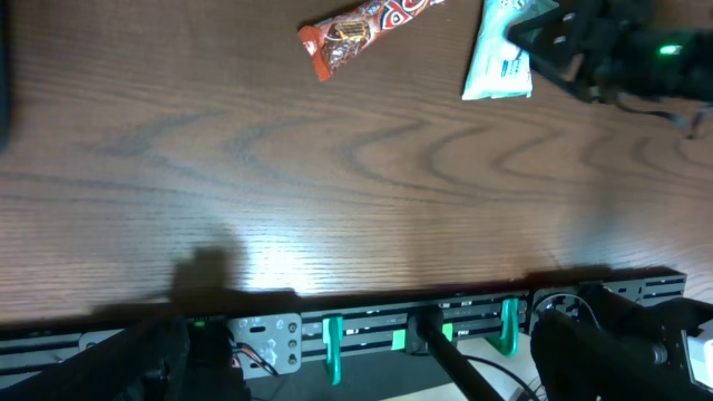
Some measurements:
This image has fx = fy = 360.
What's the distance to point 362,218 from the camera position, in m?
0.408 m.
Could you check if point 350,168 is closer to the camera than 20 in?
Yes.
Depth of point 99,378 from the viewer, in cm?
6.6 cm.
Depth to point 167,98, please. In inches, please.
13.1 in.
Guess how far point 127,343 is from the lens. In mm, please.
74 mm.
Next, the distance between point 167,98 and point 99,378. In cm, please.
32.3 cm.
